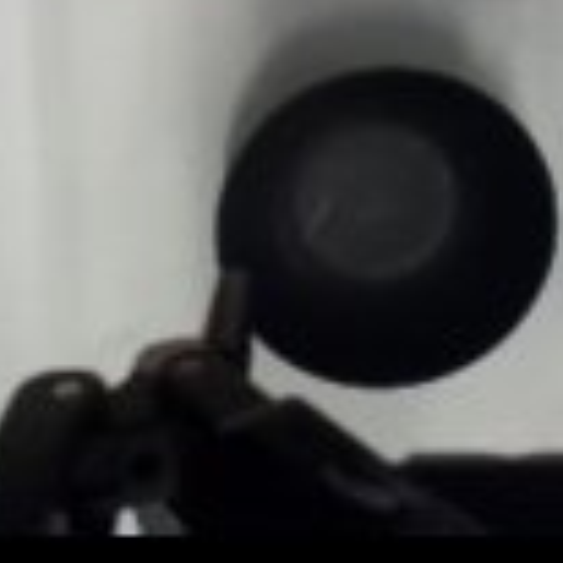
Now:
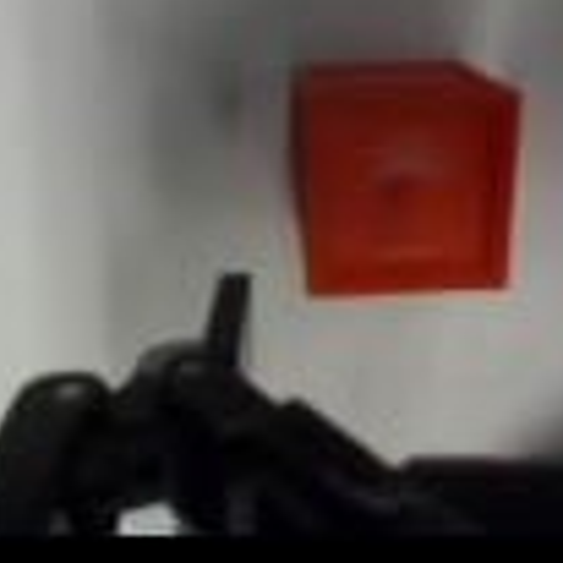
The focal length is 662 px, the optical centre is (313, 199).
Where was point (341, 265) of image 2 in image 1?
out of view
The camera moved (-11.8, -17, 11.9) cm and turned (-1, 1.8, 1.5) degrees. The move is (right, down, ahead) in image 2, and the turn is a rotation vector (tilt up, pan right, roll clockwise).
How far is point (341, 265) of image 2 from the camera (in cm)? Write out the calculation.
Same point in image 1: out of view, so can't triangulate
Depth by eye ≈ 17.5 cm
